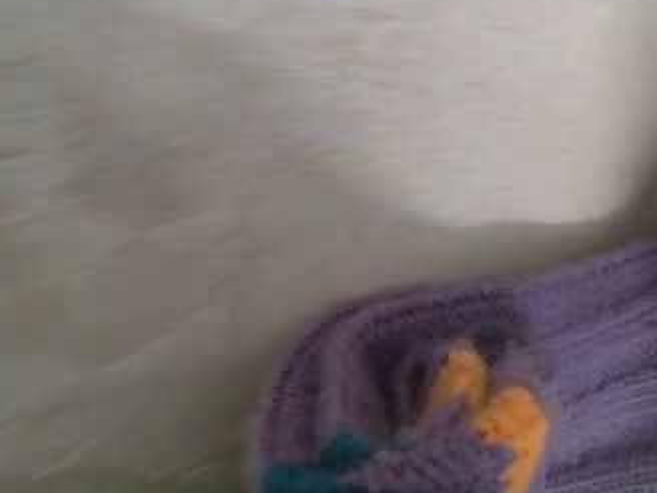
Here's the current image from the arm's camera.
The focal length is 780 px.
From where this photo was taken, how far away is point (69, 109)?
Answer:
7.5 cm
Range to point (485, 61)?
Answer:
9.7 cm
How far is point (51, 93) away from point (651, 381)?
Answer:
9.1 cm
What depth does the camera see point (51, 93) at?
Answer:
7.4 cm
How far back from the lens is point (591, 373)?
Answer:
11.2 cm
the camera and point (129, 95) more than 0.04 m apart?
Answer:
yes
